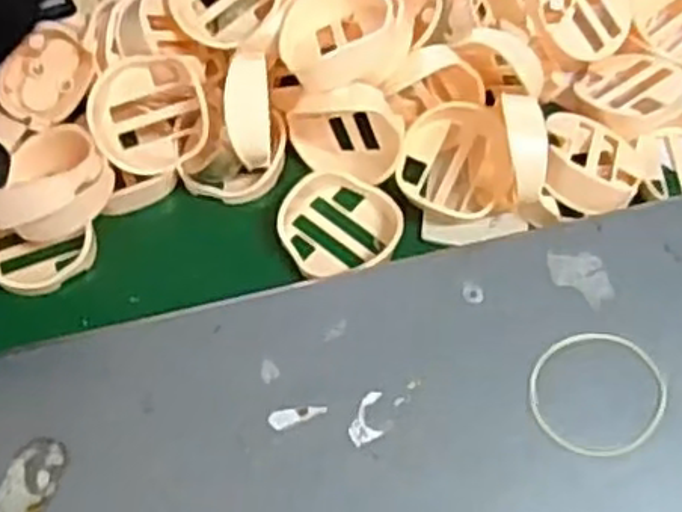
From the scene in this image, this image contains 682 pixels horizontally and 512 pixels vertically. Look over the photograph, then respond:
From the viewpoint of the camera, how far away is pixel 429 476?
376 mm

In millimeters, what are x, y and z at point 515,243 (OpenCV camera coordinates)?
(80, -6, 426)

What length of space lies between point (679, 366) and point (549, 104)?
0.522 feet

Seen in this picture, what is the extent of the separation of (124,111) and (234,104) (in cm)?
7.2

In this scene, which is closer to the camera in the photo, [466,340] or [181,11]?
[466,340]

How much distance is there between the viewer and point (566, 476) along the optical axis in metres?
0.38

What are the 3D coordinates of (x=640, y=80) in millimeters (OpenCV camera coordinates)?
(157, -92, 482)

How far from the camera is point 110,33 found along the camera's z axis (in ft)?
1.49

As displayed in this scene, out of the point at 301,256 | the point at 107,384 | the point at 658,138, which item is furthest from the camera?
the point at 658,138

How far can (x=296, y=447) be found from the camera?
1.243ft

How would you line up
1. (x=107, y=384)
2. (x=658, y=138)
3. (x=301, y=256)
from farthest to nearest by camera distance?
(x=658, y=138) → (x=301, y=256) → (x=107, y=384)

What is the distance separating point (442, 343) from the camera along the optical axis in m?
0.40

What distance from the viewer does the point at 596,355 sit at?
0.40 m

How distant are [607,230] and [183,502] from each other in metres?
0.23

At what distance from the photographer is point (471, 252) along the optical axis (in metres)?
0.43

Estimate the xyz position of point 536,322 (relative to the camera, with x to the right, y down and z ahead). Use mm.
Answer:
(86, 29, 409)

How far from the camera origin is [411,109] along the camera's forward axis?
0.47m

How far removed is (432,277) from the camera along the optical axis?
1.373 ft

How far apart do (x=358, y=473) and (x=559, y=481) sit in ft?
0.27

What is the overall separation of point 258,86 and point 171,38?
6.9 centimetres

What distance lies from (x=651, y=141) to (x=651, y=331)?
120 millimetres

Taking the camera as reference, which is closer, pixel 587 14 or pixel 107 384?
pixel 107 384

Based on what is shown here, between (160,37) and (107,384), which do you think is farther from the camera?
(160,37)
